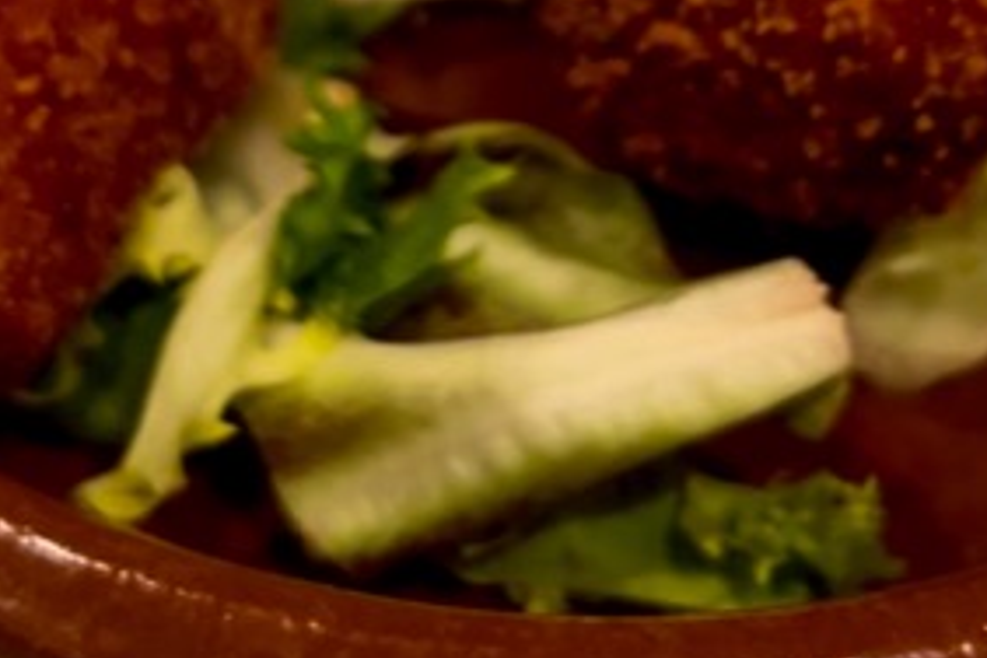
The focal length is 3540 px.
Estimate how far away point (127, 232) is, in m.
0.276
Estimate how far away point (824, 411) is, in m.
0.277
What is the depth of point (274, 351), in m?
0.271
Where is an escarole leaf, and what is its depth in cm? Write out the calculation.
Pixel: (530, 407)
Opposite edges: (278, 477), (838, 323)
Apparent size = √((838 − 278)² + (477 − 323)²) = 581 px
True size ≈ 4.4 cm
Depth = focal length × true size / apparent size = 3540 × 4.4 / 581 = 26.8 cm
